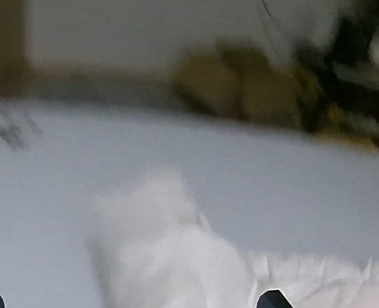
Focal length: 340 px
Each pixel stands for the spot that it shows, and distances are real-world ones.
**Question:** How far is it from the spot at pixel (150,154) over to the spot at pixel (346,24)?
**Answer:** 140 centimetres

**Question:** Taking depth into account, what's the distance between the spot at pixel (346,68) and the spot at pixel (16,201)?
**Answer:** 148 centimetres

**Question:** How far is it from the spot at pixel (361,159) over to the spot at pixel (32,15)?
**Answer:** 163 centimetres

